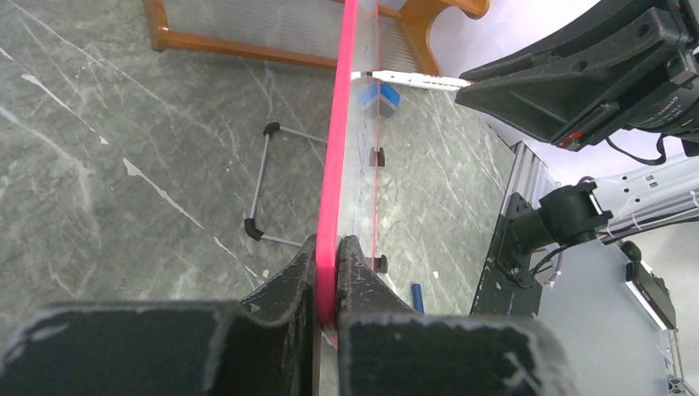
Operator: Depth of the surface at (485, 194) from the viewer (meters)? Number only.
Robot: 0.644
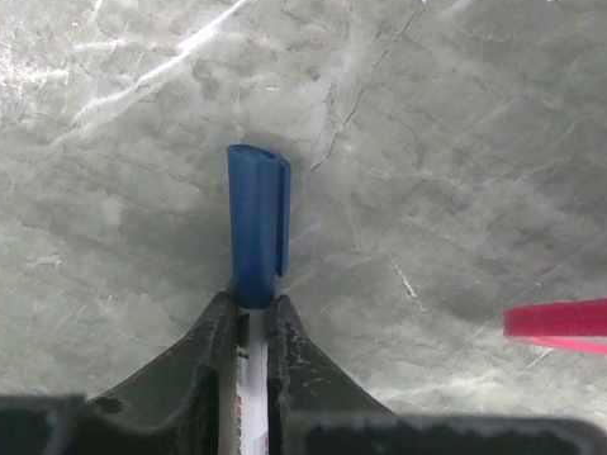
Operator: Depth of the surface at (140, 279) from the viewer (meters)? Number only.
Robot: 0.145
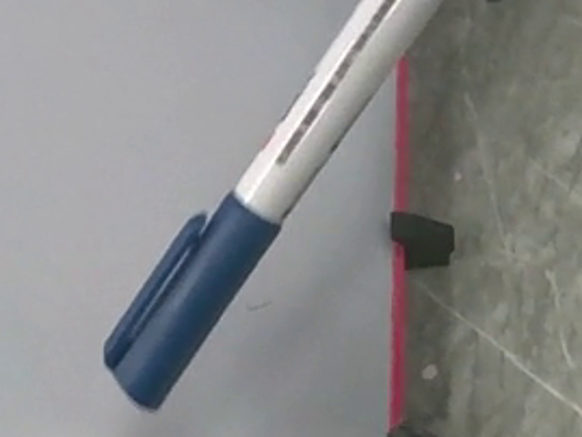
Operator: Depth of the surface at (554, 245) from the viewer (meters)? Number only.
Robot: 0.422
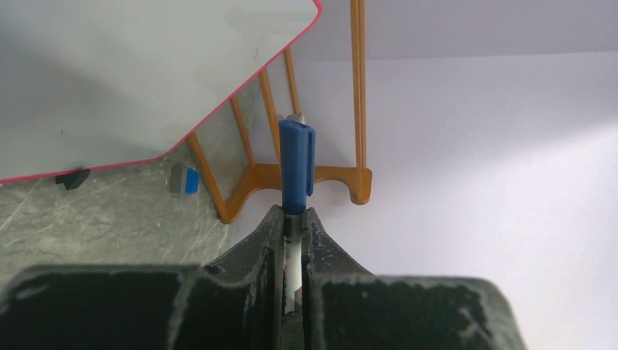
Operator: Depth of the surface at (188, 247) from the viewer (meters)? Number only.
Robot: 0.566
